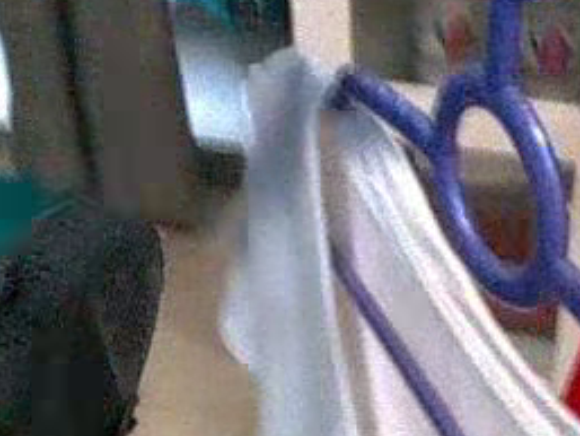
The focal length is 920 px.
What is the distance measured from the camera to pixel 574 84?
874 mm

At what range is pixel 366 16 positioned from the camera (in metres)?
0.94

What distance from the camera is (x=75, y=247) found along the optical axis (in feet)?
0.28

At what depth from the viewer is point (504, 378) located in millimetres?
220

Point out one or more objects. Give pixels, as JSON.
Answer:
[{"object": "blue plastic hanger", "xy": [542, 186]}]

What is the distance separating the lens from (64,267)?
0.08m

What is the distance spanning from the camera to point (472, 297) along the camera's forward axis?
233 mm

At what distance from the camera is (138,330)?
0.329ft
